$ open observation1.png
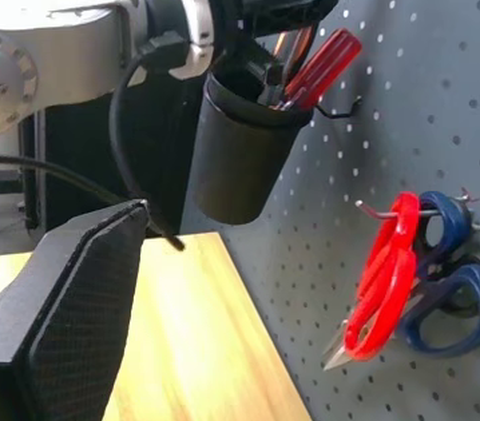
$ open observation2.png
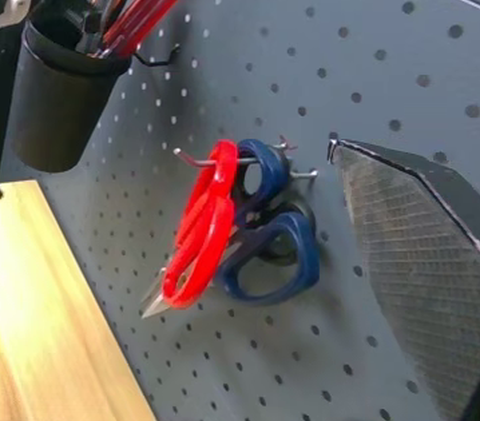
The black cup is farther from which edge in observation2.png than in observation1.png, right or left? right
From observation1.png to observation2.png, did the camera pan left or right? right
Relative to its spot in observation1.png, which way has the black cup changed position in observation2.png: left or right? left
